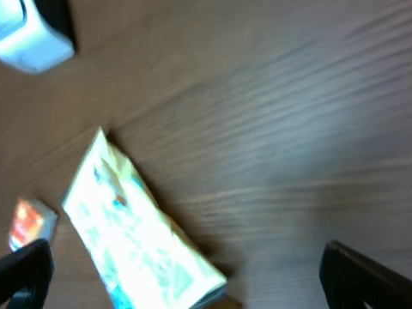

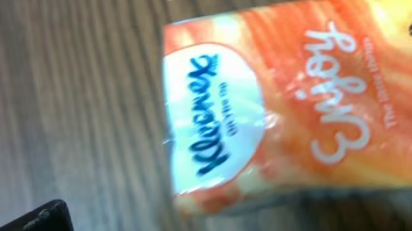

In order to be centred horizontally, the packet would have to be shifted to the left.
